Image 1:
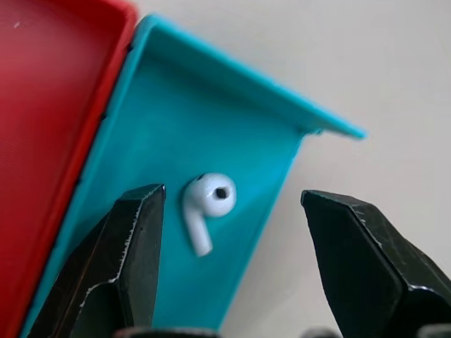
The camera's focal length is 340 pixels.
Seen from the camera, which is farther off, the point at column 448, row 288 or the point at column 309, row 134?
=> The point at column 309, row 134.
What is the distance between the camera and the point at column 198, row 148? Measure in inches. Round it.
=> 5 inches.
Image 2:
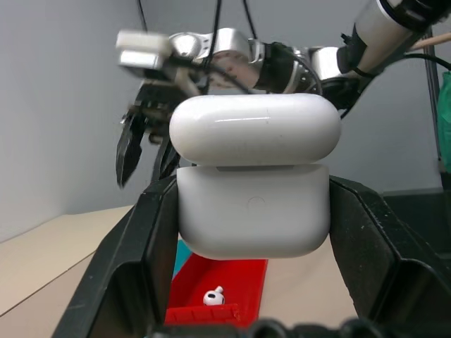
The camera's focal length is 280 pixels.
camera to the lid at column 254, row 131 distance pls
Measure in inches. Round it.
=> 3 inches.
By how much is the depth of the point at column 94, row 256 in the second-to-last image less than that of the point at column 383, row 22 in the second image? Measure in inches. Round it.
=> 8 inches.
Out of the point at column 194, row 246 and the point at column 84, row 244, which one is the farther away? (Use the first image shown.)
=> The point at column 194, row 246.
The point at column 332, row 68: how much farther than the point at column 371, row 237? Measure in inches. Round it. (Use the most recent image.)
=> 11 inches.
